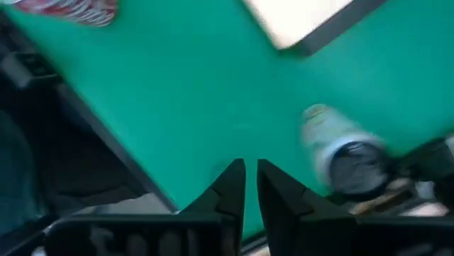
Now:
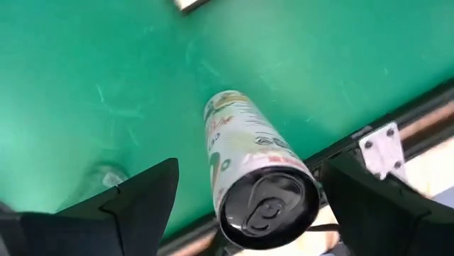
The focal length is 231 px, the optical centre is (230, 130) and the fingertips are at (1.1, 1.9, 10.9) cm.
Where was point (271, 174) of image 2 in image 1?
[354, 149]
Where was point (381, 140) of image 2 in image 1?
out of view
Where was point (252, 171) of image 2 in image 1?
[342, 146]
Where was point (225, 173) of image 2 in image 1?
[323, 151]
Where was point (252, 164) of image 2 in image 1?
[340, 143]
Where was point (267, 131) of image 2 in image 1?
[349, 124]
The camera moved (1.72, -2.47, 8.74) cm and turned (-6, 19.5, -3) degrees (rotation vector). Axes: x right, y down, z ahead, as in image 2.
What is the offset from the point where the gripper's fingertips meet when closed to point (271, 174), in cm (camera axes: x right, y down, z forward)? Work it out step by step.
In image 1: (354, 149)
Lens distortion: small
Corrected for the turn = (354, 149) rotated by (6, -19.5, 3) degrees = (265, 128)
Disparity in y = 128 - 174 = -46 px
Pixels from centre = 128 - 130 = -2 px
Depth = (focal length · move down - pixels from centre · move ahead) / disparity = (231 · (-2.47) - (-2) · 8.74) / (-46) = (-570.57 - (-17.48)) / (-46) = -553.09 / (-46) = 12.0 cm
Right of the camera = (x - centre x) · depth / focal length = (271 - 230) · 12.0 / 231 = 2.1 cm
Down from the camera = (y - centre y) · depth / focal length = (174 - 130) · 12.0 / 231 = 2.3 cm
Offset = (right, down, depth) - fingertips = (2.1, 2.3, 12.0) - (1.1, 1.9, 10.9) = (1.0, 0.4, 1.1) cm
Would closing now pinch that exact spot? maybe
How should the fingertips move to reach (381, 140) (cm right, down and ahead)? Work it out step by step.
In image 1: out of view, so can't triangulate
Depth ≈ 28.4 cm
Right of the camera ≈ 18.7 cm
Down from the camera ≈ 1.3 cm
Offset = (right, down, depth) - fingertips = (18.7, 1.3, 28.4) - (1.1, 1.9, 10.9) = (17.6, -0.6, 17.5) cm
Would closing now pinch that exact spot? no
